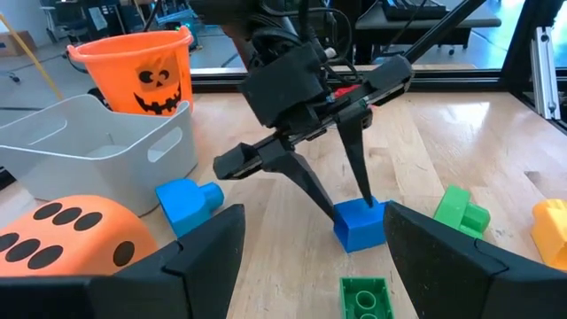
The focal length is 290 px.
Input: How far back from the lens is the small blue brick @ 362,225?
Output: ~23.3 cm
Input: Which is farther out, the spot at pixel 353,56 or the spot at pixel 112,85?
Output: the spot at pixel 353,56
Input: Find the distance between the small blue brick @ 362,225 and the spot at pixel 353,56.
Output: ~73.9 cm
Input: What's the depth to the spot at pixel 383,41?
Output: ~79.4 cm
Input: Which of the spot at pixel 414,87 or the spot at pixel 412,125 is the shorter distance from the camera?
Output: the spot at pixel 412,125
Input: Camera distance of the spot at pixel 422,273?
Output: ~8.1 cm
